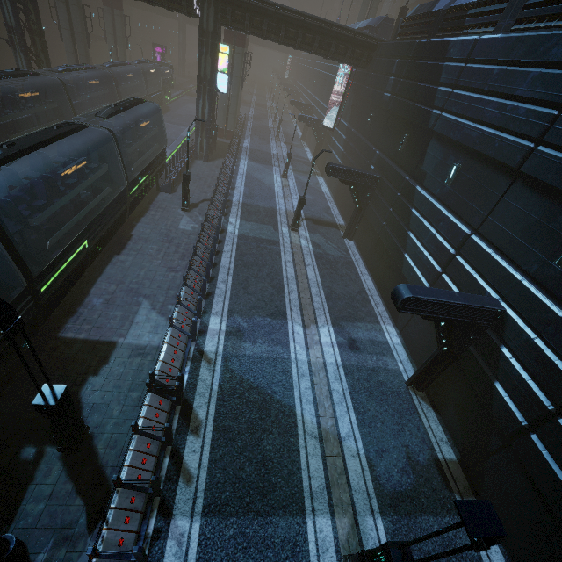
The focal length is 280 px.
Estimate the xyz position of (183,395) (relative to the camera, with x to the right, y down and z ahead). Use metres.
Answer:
(-3.24, 3.79, 9.30)

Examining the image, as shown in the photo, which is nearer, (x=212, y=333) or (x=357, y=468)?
(x=357, y=468)

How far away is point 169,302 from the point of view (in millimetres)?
12406

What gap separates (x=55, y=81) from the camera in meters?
19.3

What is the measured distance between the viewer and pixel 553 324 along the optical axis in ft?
24.8

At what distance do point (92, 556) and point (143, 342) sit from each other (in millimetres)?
6097

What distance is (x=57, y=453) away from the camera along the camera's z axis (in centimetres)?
748

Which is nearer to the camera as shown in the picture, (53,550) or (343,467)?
(53,550)

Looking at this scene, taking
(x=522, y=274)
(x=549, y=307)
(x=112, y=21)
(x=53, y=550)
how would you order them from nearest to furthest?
(x=53, y=550)
(x=549, y=307)
(x=522, y=274)
(x=112, y=21)

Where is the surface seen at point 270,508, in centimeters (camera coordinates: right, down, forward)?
(-30, 618, 762)

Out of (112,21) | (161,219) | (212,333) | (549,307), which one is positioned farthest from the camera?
(112,21)

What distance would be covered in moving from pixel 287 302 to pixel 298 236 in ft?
23.0

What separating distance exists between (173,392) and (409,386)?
30.8 feet

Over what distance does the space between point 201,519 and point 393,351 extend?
392 inches

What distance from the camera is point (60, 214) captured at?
13.0 m

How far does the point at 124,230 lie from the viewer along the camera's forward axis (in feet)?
55.8

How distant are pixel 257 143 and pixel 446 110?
27.8 m

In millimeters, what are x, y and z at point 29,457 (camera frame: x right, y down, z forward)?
(-6533, 4572, 7297)

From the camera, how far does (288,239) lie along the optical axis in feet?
63.1

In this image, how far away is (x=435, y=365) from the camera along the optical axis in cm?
1098

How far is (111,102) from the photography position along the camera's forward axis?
1066 inches

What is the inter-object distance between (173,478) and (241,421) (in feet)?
7.75
